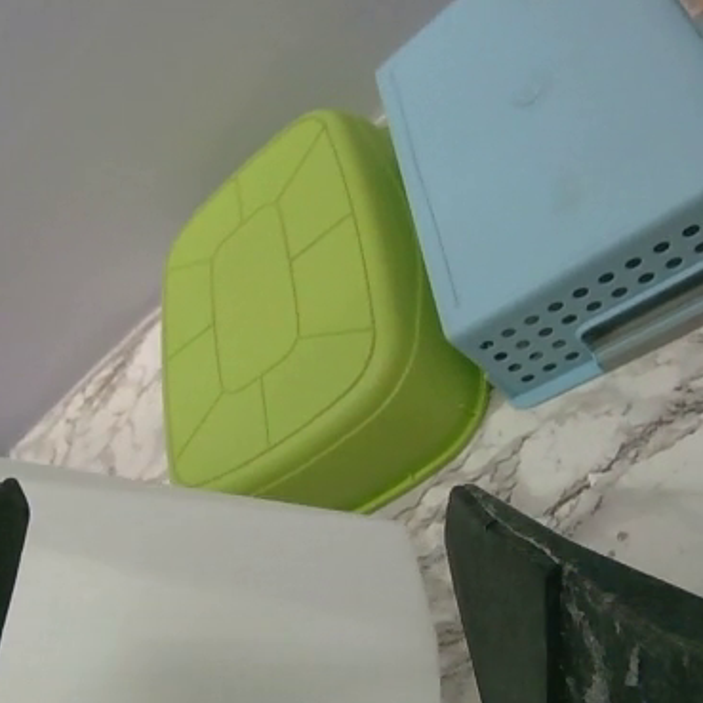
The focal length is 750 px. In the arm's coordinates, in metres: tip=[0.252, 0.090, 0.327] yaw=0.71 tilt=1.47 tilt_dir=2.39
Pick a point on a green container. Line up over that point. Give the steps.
Green container: pixel (319, 389)
Going straight down, the gripper lands at: (687, 673)
Error right in the image: about -0.172 m
Error up in the image: about 0.211 m
Image right, in the arm's axes = (cos(yaw), sin(yaw)) = (cos(0.71), sin(0.71)) = (0.758, 0.652)
Image up, in the arm's axes = (-sin(yaw), cos(yaw)) = (-0.652, 0.758)
Move = error right * image right + error up * image up = -0.172 * (0.758, 0.652) + 0.211 * (-0.652, 0.758) = (-0.268, 0.048) m
Target = tip + move = (0.252, 0.090) + (-0.268, 0.048) = (-0.016, 0.138) m
Distance to move = sqrt((-0.268)^2 + 0.048^2) = 0.272 m
Lined up before the move (within 0.02 m)? 0.272 >= 0.02, so no
